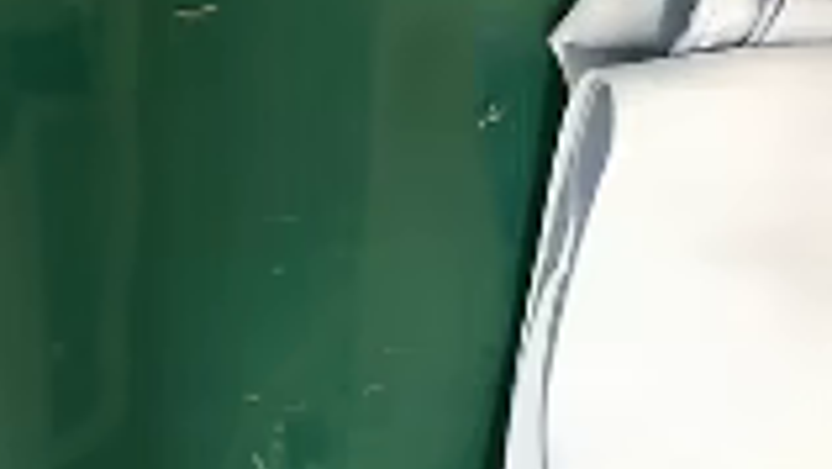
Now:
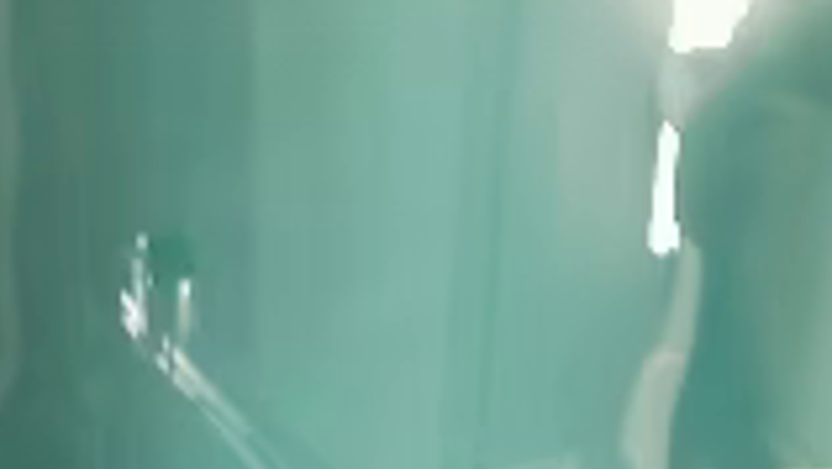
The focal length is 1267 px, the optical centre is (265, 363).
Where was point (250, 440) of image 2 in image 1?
out of view
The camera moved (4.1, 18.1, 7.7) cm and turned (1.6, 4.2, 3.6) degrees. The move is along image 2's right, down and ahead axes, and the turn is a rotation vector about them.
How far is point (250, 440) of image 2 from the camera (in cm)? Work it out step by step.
In image 1: out of view, so can't triangulate
Estimated depth ≈ 34.6 cm
